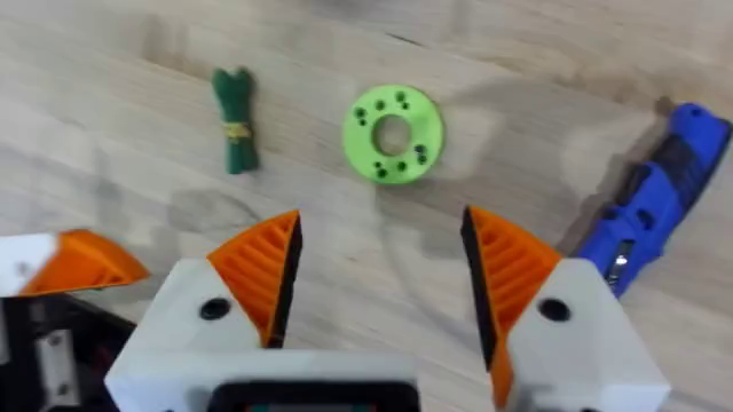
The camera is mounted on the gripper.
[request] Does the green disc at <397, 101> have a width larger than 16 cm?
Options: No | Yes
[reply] No
